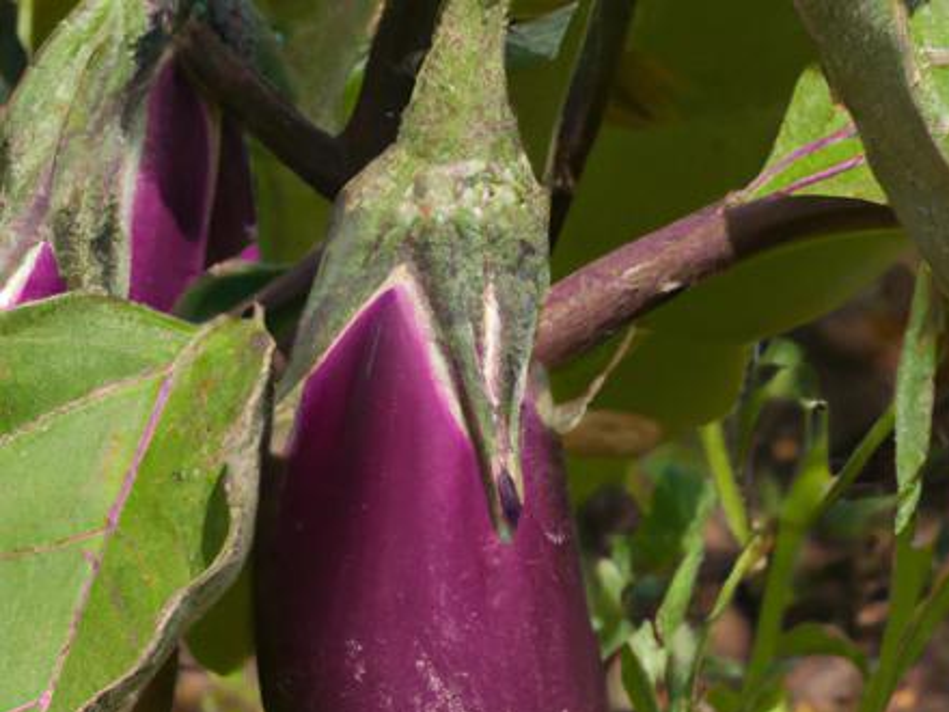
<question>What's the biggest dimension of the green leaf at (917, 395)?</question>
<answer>I'd guess 60 mm.</answer>
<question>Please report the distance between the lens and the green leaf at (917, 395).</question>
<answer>Roughly 736 mm.</answer>
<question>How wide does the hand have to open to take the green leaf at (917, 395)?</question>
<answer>Looks like 9 mm.</answer>
